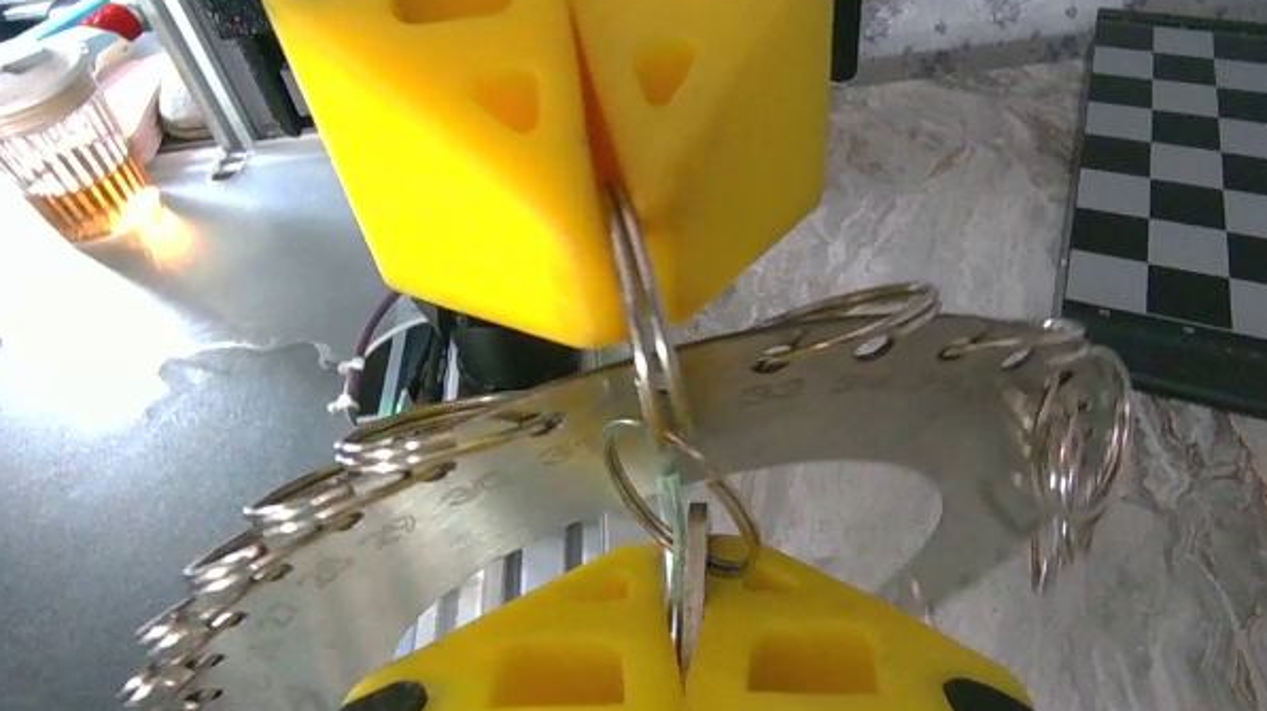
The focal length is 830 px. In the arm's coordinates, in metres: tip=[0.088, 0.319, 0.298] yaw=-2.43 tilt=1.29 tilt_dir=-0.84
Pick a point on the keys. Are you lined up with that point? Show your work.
Keys: pixel (686, 548)
Spot straight below the gripper: (682, 590)
Gap right in the picture ≈ 0.002 m
Gap up in the picture ≈ -0.004 m
Picture right, in the arm's axes = (cos(yaw), sin(yaw)) = (cos(-2.43), sin(-2.43)) = (-0.757, -0.653)
Picture up, in the arm's axes = (-sin(yaw), cos(yaw)) = (0.653, -0.757)
Move = gap right * picture right + gap up * picture up = 0.002 * (-0.757, -0.653) + (-0.004) * (0.653, -0.757) = (-0.004, 0.002) m
New position = tip + move = (0.088, 0.319) + (-0.004, 0.002) = (0.084, 0.321) m
Distance to move = sqrt((-0.004)^2 + 0.002^2) = 0.004 m
Lined up (within 0.02 m)? 0.004 < 0.02, so yes
